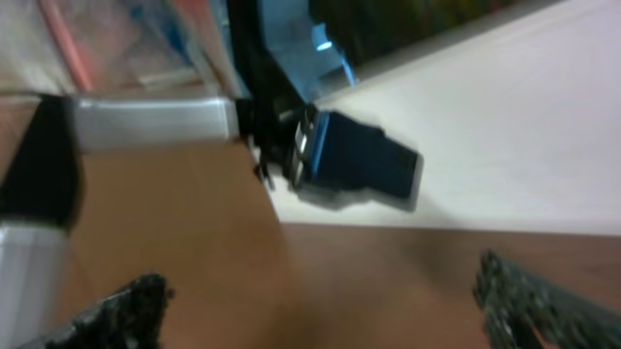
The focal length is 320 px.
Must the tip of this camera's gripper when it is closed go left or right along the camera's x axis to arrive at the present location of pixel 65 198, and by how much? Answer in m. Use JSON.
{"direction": "left", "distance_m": 0.235}

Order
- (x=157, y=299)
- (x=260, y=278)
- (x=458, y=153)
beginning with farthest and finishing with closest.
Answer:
(x=260, y=278) > (x=458, y=153) > (x=157, y=299)

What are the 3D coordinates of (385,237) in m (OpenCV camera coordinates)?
(0.176, 0.146, 0.710)

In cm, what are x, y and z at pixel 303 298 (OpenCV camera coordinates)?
(-0.9, 23.6, 59.3)

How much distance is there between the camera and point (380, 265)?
2.014ft

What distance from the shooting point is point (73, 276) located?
31.69 inches

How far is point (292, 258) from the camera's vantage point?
0.769 metres

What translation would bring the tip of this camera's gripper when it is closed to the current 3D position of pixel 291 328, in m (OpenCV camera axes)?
(-0.027, 0.223, 0.427)

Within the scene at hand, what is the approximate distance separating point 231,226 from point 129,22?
68.7 centimetres

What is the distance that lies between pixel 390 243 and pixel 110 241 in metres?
0.757

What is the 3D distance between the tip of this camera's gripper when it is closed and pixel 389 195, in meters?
0.281

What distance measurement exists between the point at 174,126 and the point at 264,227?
2.388ft

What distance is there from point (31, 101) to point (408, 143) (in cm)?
63.7

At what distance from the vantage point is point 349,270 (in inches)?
24.69

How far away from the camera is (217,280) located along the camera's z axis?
2.597 ft

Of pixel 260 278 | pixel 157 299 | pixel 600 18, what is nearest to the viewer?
pixel 157 299

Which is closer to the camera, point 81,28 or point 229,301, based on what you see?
point 229,301

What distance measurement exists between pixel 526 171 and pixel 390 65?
33.2cm

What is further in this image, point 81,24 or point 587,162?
point 81,24

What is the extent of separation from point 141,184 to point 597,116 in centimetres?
105.3

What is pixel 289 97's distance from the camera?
439 mm

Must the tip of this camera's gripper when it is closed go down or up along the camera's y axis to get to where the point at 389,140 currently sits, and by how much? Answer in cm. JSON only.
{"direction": "up", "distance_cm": 7.2}

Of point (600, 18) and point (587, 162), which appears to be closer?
point (600, 18)

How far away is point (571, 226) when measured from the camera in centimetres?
53.1

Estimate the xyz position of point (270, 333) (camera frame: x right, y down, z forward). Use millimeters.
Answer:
(-63, 270, 526)

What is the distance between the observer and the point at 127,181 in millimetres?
918

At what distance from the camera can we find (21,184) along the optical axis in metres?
0.282
